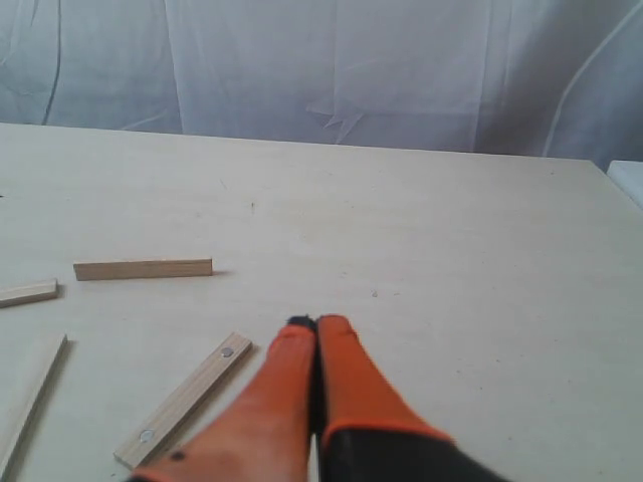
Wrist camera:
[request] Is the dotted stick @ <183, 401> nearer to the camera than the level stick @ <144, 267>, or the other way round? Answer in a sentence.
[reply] Weighing the level stick @ <144, 267> against the dotted stick @ <183, 401> for camera distance, the nearer is the dotted stick.
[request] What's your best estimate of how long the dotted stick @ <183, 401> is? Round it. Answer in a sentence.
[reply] The longest measurement of the dotted stick @ <183, 401> is around 4 inches.
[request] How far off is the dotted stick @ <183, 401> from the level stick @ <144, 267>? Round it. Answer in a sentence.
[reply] The actual distance between the level stick @ <144, 267> and the dotted stick @ <183, 401> is close to 6 inches.
